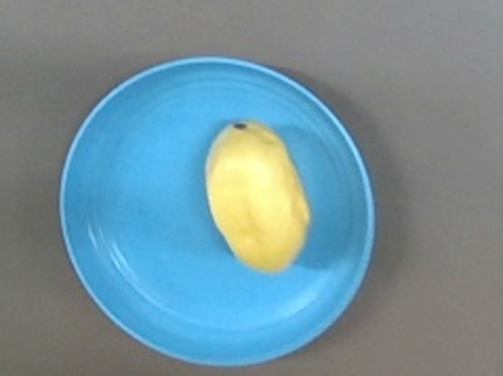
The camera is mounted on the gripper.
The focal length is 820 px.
<question>Of the two objects the plate at (154, 259) and the oval yellow potato at (257, 196), which is shorter lengthwise in real life?</question>
<answer>The oval yellow potato</answer>
<question>Which way must the plate at (154, 259) move to reach the oval yellow potato at (257, 196), left or right?</question>
<answer>Right</answer>
<question>Which vertical direction in the frame gets the oval yellow potato at (257, 196) over to the plate at (154, 259)?</question>
<answer>Down</answer>
